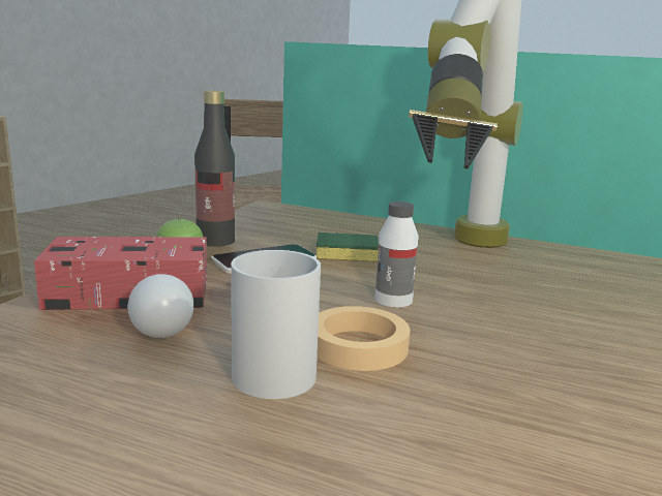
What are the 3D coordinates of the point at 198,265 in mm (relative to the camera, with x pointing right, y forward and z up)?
(-153, 726, -20)

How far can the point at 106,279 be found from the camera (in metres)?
0.716

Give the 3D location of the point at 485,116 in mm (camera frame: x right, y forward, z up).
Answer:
(241, 978, 205)

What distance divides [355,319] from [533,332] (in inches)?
8.11

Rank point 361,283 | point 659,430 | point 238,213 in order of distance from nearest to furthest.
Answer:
point 659,430
point 361,283
point 238,213

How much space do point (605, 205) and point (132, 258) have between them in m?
0.845

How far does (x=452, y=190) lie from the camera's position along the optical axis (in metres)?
1.243

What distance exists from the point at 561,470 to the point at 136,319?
1.360ft

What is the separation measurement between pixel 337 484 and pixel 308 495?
0.024m

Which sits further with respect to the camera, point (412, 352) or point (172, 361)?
point (412, 352)

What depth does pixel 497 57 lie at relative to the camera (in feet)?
3.021

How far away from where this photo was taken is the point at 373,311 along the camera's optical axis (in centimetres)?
69.4

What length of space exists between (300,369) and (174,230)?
0.377 meters

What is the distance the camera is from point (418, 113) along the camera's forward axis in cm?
79.1

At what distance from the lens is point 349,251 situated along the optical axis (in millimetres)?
927

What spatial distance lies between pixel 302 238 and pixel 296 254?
44.0 cm

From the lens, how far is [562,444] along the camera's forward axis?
511mm

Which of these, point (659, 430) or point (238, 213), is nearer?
point (659, 430)

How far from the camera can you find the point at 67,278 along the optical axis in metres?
0.709

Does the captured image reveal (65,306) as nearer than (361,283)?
Yes

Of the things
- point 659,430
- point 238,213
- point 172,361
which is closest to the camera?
point 659,430

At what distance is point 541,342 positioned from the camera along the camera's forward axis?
0.693 m

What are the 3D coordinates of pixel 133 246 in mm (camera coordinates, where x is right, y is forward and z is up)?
(-238, 760, 2)
